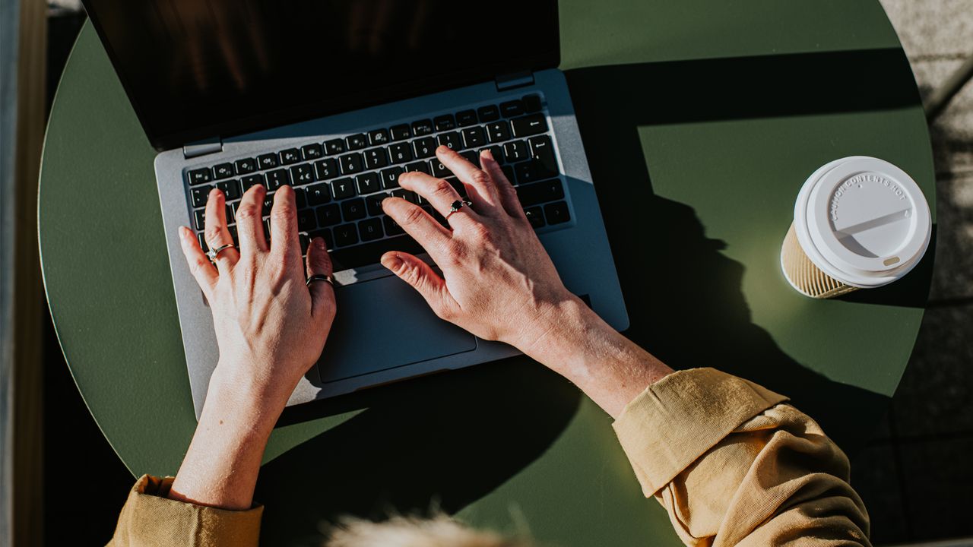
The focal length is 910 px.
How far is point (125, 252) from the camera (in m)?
0.705
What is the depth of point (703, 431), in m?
0.600
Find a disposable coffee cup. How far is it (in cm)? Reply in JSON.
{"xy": [854, 228], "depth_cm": 57.9}
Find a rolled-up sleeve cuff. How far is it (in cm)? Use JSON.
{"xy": [686, 421], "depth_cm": 60.3}
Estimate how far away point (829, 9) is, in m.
0.713
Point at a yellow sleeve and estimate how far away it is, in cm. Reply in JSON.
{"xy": [740, 464], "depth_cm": 59.6}
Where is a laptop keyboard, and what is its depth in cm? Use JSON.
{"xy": [375, 173], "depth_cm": 67.9}
